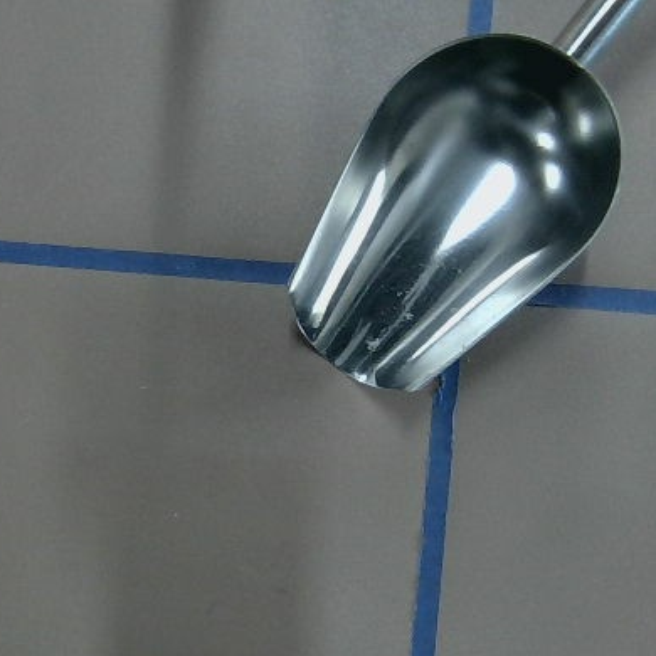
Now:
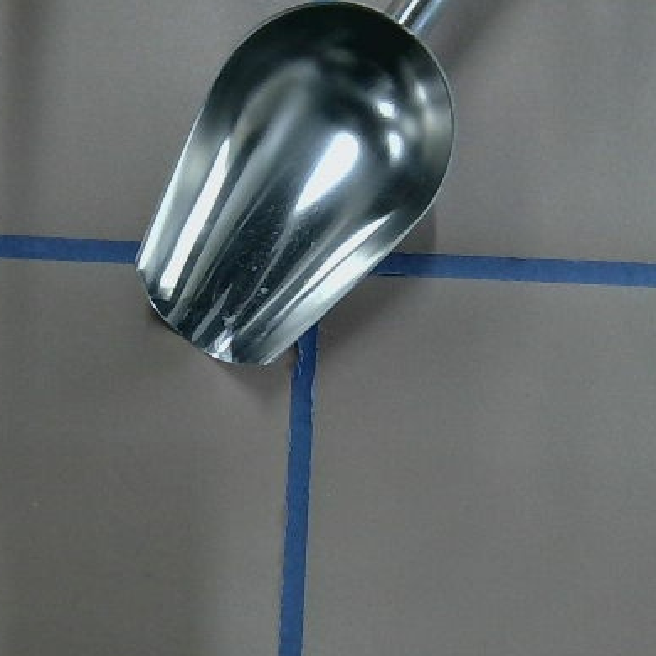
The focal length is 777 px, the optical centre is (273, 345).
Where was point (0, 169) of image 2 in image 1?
[155, 189]
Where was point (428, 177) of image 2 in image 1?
[589, 209]
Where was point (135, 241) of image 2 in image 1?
[283, 263]
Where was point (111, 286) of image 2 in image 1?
[257, 306]
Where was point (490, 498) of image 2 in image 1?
[633, 536]
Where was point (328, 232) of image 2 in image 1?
[481, 261]
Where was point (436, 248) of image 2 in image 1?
[585, 279]
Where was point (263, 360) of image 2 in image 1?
[409, 387]
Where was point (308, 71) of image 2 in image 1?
[468, 101]
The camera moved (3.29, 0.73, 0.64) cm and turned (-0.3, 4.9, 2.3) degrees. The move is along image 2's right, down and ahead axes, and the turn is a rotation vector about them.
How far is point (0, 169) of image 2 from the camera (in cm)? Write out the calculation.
In image 1: (155, 189)
Lens distortion: small
Corrected for the turn = (155, 189) rotated by (0.3, -4.9, -2.3) degrees = (79, 188)
Shift in x = 79 - 0 = 79 px
Pixels from centre = 79 - 273 = -194 px
Depth = (focal length * move right - pixels from centre * move ahead) / shift = (777 * 3.29 - (-194) * 0.64) / 79 = (2556.33 - (-124.16)) / 79 = 2680.49 / 79 = 33.9 cm
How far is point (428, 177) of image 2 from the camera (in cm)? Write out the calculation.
In image 1: (589, 209)
Lens distortion: small
Corrected for the turn = (589, 209) rotated by (0.3, -4.9, -2.3) degrees = (509, 198)
Shift in x = 509 - 428 = 81 px
Pixels from centre = 509 - 273 = 236 px
Depth = (focal length * move right - pixels from centre * move ahead) / shift = (777 * 3.29 - 236 * 0.64) / 81 = (2556.33 - 151.04) / 81 = 2405.29 / 81 = 29.7 cm
